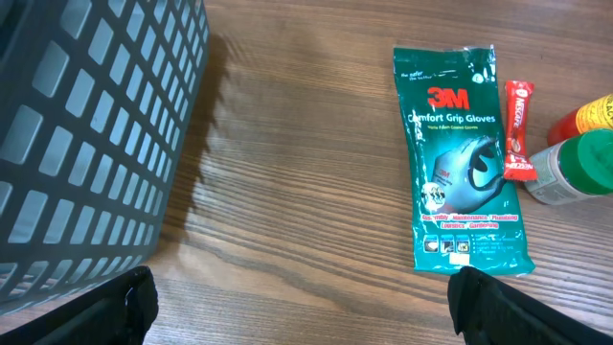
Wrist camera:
**Question:** If you push the round green lid sideways from its right side, as seen from the camera, does it move away from the gripper or toward the gripper?
**Answer:** toward the gripper

**Question:** If this photo were flipped left-to-right, on which side would the round green lid appear, right or left?
**Answer:** left

